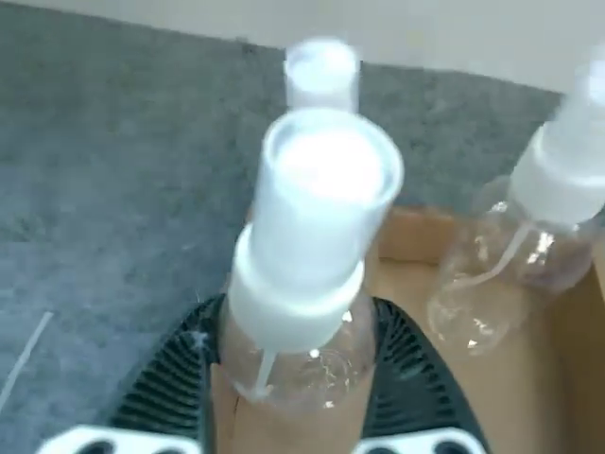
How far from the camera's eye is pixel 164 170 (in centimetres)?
26.9

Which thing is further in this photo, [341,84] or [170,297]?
[170,297]

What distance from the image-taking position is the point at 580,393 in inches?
6.68

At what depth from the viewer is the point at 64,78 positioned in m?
0.33

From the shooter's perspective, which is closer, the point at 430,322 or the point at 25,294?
the point at 430,322

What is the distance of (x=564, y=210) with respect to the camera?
0.10 metres

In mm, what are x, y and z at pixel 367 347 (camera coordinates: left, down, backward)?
(-13, 29, -103)

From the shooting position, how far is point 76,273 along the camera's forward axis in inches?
9.15

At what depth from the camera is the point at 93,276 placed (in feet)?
0.76

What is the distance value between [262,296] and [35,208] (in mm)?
237

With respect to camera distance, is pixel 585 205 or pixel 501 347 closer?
pixel 585 205

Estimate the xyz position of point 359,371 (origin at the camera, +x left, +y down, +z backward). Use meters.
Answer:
(-0.011, 0.034, -0.102)

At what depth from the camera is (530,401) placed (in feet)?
0.60

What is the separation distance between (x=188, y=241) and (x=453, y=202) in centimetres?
15.2

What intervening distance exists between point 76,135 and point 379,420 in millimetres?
289

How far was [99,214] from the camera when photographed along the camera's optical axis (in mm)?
253

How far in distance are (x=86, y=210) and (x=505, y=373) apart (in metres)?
0.24
